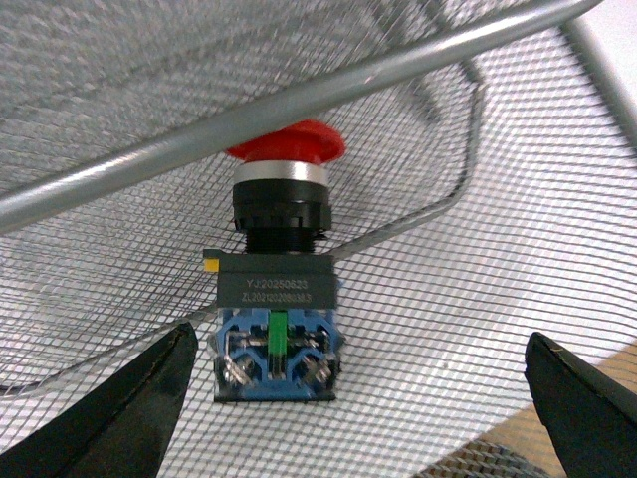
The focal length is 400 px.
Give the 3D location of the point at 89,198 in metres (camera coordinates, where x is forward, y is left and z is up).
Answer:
(0.090, 0.052, 0.011)

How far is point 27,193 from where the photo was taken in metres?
0.087

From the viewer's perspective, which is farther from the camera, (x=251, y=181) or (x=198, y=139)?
(x=251, y=181)

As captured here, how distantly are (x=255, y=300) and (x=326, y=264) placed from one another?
0.023 meters

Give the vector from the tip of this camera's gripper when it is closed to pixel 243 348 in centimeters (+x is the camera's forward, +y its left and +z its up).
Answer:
(0.9, 3.0, -0.7)

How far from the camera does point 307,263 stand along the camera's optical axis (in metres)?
0.113

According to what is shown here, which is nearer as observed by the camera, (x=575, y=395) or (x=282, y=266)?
(x=575, y=395)

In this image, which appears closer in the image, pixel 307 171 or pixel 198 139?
pixel 198 139

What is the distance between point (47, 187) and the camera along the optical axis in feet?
0.286

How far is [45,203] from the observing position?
8.7 centimetres

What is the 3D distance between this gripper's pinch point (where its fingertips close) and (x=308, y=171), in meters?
0.046

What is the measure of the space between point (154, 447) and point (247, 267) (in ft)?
0.160

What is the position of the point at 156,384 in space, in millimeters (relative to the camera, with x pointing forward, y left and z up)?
(82, 33, -29)

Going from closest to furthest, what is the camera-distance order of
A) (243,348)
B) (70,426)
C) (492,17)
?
(70,426) → (492,17) → (243,348)

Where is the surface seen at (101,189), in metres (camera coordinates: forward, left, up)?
(0.090, 0.049, 0.013)

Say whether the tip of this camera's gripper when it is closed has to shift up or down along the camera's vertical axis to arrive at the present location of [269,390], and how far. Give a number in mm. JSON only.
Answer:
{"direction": "down", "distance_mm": 19}

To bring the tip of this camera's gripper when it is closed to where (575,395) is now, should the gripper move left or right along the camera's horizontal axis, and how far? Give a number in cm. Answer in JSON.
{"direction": "right", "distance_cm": 4.6}

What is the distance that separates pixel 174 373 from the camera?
0.298 feet

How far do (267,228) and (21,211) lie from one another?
0.190 ft

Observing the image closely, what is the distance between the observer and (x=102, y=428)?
0.066m

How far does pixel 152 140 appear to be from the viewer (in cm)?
9.1

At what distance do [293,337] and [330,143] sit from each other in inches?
2.30

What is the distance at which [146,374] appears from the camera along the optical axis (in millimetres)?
80

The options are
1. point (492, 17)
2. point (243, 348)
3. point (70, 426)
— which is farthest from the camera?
point (243, 348)

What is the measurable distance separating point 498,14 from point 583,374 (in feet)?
0.262

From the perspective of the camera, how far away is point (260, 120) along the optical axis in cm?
8.9
